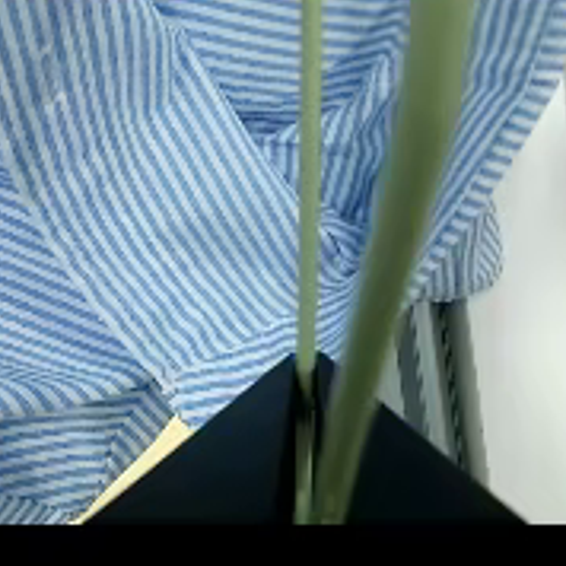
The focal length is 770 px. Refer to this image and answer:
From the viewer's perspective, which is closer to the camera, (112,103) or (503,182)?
(112,103)

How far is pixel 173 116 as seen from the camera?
0.742 ft

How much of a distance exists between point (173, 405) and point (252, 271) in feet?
0.156

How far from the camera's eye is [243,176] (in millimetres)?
232

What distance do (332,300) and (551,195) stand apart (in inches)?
4.86

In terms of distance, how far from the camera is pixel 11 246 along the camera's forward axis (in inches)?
8.62

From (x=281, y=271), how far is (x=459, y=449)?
0.382 feet

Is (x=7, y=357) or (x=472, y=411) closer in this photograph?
(x=7, y=357)

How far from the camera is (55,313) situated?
0.727 feet

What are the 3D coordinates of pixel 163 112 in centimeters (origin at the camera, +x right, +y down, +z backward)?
(-3.5, -5.0, -22.5)

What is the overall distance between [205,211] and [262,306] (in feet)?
0.116

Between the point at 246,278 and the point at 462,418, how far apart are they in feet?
0.388

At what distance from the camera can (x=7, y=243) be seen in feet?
0.718

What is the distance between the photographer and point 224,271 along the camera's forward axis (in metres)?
0.237

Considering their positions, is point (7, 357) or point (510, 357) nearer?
point (7, 357)

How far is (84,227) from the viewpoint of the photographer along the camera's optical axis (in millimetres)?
221

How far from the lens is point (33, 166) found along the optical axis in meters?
0.212

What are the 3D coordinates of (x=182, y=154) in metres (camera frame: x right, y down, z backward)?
(-0.030, -0.039, -0.228)

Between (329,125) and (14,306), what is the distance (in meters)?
0.111

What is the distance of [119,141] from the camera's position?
0.726ft

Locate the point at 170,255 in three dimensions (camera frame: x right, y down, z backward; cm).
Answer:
(-3.4, -0.8, -23.1)
